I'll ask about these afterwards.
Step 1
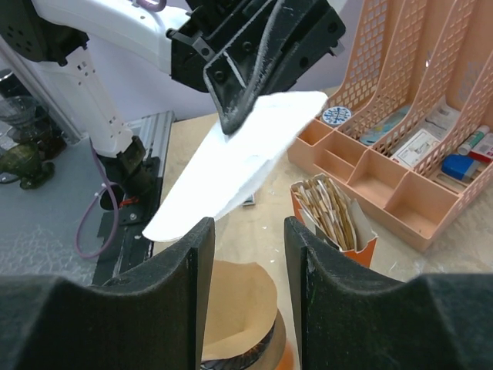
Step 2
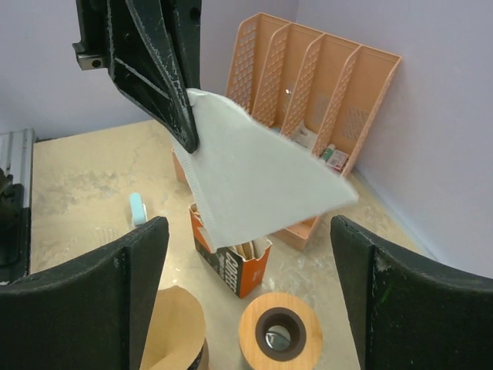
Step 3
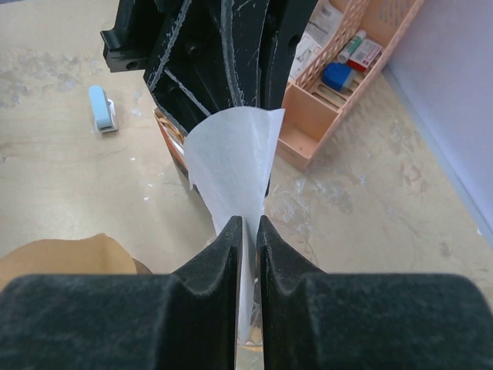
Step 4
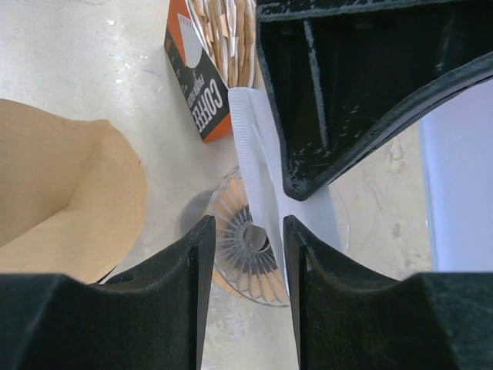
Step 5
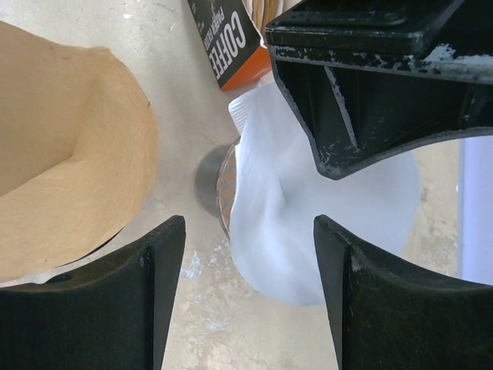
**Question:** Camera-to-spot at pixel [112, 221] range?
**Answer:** 4.9 inches.

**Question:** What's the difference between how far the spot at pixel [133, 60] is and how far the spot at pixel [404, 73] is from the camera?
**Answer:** 9.4 inches.

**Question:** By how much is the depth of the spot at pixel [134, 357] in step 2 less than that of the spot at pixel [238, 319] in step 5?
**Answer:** 10.6 inches.

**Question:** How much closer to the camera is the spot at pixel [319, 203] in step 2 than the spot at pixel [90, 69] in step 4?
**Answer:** 7.2 inches.

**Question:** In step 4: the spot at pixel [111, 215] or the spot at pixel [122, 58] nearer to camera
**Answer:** The spot at pixel [111, 215].

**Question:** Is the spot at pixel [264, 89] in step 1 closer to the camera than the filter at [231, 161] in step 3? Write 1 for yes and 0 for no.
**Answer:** 0

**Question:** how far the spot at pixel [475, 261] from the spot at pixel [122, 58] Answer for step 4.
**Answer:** 23.3 inches.

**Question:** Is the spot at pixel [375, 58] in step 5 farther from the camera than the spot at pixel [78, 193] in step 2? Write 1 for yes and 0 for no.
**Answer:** 0

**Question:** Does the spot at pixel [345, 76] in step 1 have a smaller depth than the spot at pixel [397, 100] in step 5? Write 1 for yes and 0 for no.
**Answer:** 0

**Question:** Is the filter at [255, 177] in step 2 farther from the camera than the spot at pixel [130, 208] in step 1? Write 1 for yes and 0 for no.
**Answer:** 0

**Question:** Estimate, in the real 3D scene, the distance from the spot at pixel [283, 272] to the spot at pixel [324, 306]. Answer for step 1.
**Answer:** 18.4 inches.

